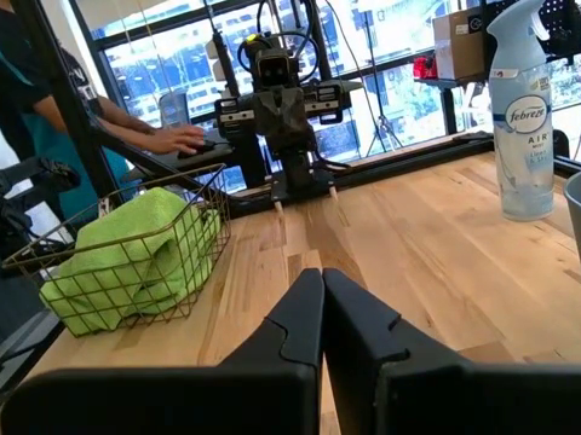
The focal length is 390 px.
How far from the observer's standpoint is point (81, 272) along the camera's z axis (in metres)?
0.445

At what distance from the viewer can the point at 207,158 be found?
1.184 meters

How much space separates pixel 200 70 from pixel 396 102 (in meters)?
1.831

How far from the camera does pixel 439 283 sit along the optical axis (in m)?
0.408

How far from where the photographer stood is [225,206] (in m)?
0.781

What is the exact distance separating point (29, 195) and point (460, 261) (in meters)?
0.813

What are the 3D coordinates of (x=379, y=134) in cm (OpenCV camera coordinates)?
(85.5, -79.6, 378.0)

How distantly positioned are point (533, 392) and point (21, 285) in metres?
3.215

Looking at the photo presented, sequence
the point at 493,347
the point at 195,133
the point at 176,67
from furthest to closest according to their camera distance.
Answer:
the point at 176,67
the point at 195,133
the point at 493,347

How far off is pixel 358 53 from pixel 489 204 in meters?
3.375

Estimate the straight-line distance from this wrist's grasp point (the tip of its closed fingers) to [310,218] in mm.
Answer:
564

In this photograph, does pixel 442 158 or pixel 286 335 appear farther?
pixel 442 158

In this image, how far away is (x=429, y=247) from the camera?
1.577 ft

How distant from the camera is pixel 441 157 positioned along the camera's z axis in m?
0.759

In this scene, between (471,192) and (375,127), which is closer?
(471,192)

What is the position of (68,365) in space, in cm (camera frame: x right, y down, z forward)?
(-25.3, 16.9, 44.3)

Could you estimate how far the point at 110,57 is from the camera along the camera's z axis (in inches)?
138.54

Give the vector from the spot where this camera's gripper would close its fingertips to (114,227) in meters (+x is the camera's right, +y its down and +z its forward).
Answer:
(-0.214, -0.007, 0.344)

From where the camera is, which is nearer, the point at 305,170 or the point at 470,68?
the point at 305,170

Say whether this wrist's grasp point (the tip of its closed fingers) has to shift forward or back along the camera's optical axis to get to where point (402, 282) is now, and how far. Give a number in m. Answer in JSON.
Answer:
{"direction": "forward", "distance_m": 0.319}

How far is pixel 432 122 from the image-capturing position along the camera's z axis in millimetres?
3690

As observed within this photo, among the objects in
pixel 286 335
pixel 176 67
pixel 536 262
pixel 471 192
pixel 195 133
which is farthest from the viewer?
pixel 176 67

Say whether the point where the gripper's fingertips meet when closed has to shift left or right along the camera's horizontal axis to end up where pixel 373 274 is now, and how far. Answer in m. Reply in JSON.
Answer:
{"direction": "right", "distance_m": 0.086}

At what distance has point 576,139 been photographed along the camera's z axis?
116.32 inches

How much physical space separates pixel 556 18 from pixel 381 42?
1.618 meters

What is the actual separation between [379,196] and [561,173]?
0.264m

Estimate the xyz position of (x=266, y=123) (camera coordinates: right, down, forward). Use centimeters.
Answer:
(-3.3, -13.2, 55.3)
